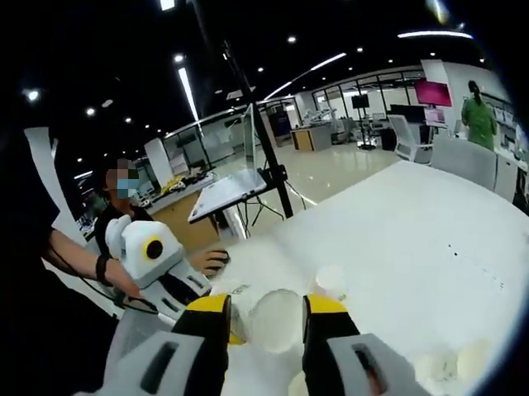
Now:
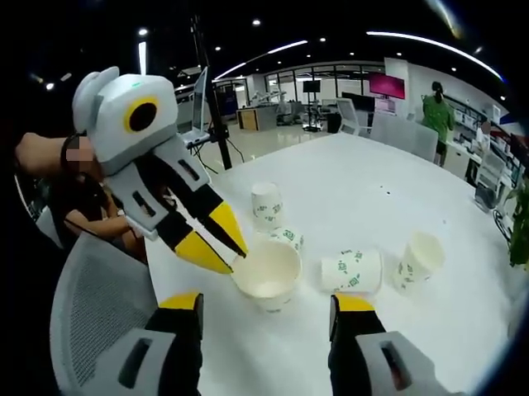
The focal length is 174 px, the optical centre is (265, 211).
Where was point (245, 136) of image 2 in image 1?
[301, 156]
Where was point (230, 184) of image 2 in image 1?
[290, 242]
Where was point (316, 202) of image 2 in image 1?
[382, 274]
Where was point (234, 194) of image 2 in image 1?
[295, 256]
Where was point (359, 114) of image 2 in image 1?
[412, 128]
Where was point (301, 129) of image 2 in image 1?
[356, 147]
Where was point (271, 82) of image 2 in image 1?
[320, 99]
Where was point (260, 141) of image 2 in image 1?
[317, 163]
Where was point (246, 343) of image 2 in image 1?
out of view
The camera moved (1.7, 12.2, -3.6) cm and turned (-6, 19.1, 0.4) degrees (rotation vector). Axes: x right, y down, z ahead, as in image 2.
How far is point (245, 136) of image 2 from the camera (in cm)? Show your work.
In image 1: (301, 156)
Lens distortion: too large to triangulate
Estimated depth ≈ 424.3 cm
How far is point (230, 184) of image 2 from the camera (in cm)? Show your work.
In image 1: (290, 242)
Lens distortion: small
Without the rotation = (290, 242) rotated by (6, -19.1, -0.4) degrees = (232, 224)
Shift in y = 224 - 184 = 40 px
Pixels from centre = 224 - 211 = 13 px
Depth = (focal length × move down - pixels from centre × move ahead) / shift = (174 × 12.2 - 13 × (-3.6)) / 40 = (2122.8 - (-46.8)) / 40 = 2169.6 / 40 = 54.2 cm
